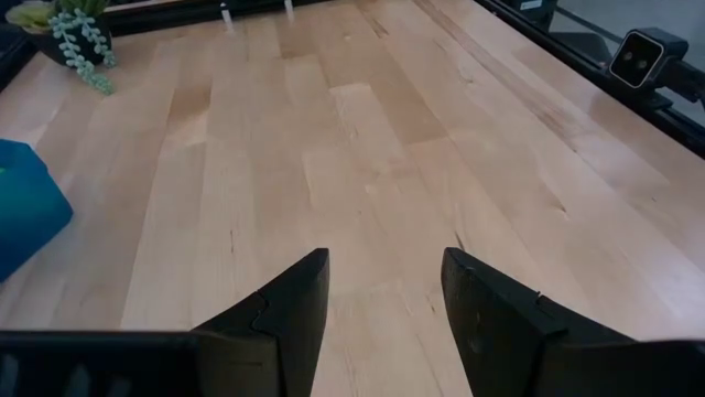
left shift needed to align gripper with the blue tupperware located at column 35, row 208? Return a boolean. true
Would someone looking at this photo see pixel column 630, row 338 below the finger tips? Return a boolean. true
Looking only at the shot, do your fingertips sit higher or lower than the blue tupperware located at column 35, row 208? lower
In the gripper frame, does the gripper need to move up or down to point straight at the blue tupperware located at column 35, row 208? down
